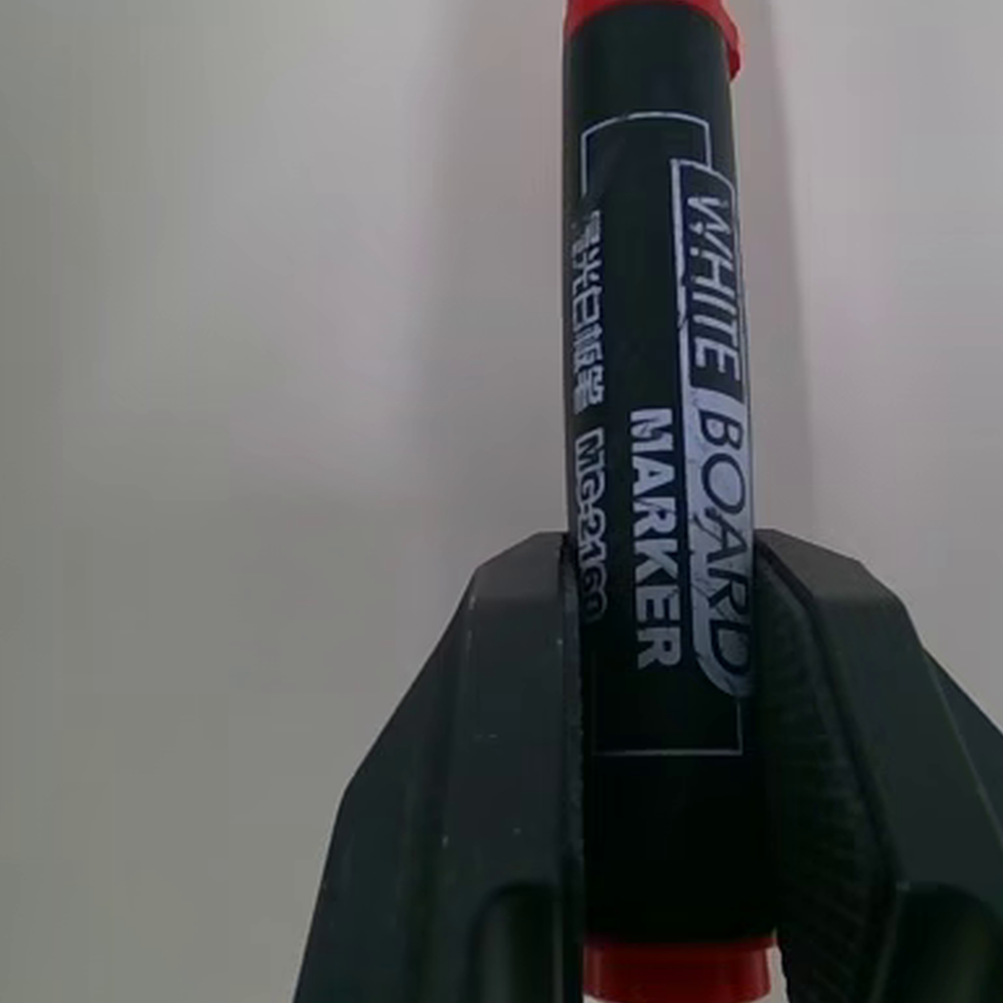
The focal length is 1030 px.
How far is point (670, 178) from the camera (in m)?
0.09
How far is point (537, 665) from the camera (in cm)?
6.9
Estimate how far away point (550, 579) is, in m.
0.08
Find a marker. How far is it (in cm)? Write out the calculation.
Pixel: (652, 256)
Opposite edges: (567, 441), (750, 435)
Apparent span = √((750 - 567)² + (441 - 435)²) = 183 px
Real span ≈ 1.6 cm
Depth = focal length × real span / apparent span = 1030 × 1.6 / 183 = 9.0 cm
